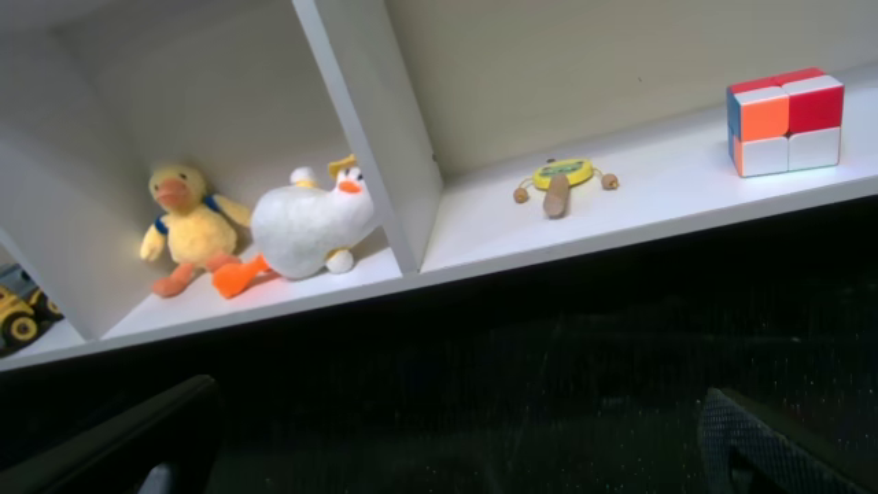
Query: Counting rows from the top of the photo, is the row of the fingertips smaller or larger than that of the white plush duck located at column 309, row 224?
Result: Larger
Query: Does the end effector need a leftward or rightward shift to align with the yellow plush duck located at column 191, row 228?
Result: Left
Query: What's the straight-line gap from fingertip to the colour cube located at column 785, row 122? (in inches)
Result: 11.7 inches
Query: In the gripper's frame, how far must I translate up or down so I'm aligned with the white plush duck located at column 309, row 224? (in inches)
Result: 2.8 inches down
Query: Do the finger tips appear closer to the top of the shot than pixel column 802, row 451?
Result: Yes
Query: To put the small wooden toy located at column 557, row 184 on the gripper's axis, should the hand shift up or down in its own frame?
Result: Down
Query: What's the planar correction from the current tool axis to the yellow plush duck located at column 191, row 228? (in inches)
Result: 9.9 inches to the left and 4.6 inches down
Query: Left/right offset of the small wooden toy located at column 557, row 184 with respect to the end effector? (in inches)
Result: 3.6 inches to the right
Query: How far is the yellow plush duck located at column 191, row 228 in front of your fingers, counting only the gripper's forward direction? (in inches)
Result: 12.8 inches
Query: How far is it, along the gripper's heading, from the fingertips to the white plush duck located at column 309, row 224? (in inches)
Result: 9.4 inches
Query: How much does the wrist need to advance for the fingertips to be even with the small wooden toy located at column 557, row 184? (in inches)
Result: 10.6 inches
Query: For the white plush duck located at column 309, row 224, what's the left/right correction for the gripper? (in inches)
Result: 4.0 inches to the left
